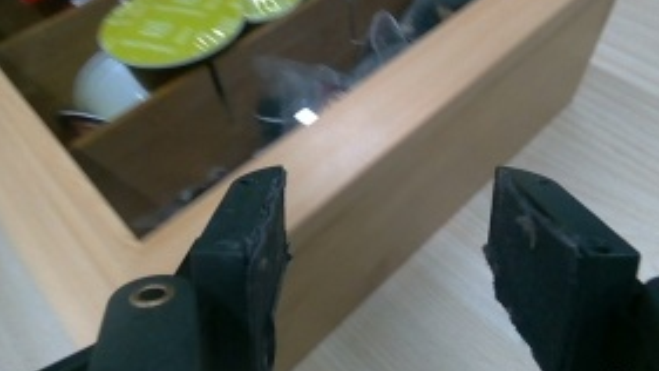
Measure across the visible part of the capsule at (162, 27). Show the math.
Actual span ≈ 5.5 cm
Edges: (99, 27), (242, 27)
Span in the image = 242 − 99 = 143 px
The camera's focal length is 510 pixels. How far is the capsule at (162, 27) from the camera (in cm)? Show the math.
Distance from the camera = focal length × actual span ÷ span in the image = 510 × 5.5 ÷ 143 = 19.6 cm
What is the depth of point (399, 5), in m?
0.23
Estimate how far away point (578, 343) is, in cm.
6.8
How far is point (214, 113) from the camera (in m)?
0.20
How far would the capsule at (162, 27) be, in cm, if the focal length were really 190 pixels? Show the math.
Distance from the camera = focal length × actual span ÷ span in the image = 190 × 5.5 ÷ 143 = 7.3 cm
